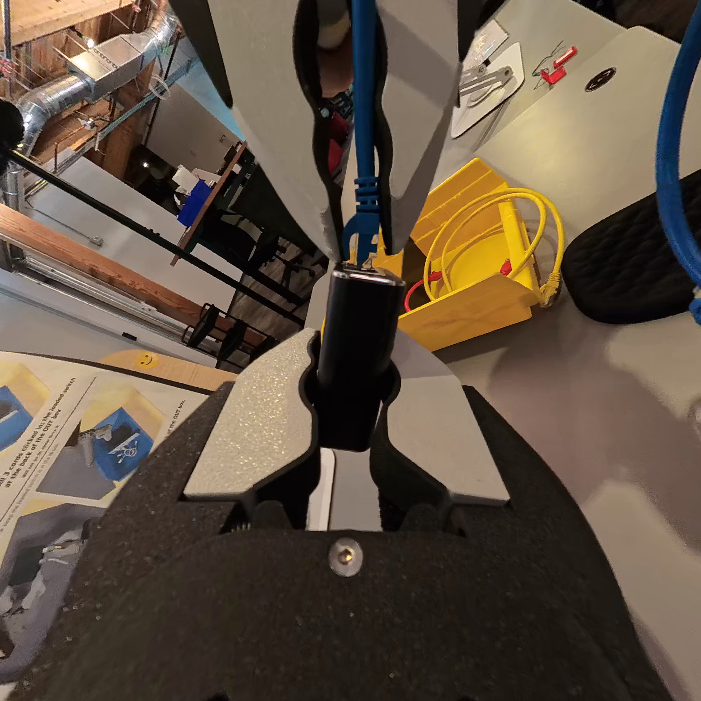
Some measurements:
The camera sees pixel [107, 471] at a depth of 32.1 centimetres.
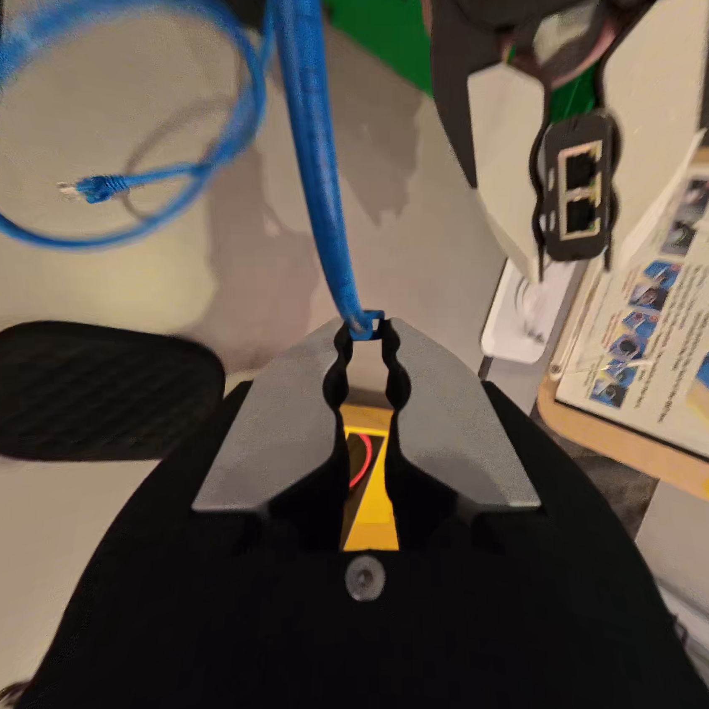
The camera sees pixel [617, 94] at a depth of 11.0 centimetres.
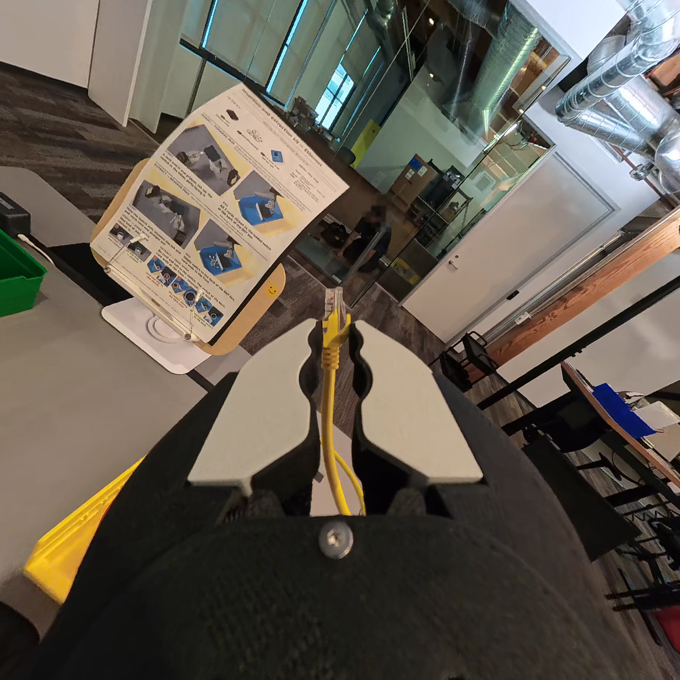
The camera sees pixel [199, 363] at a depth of 68.6 centimetres.
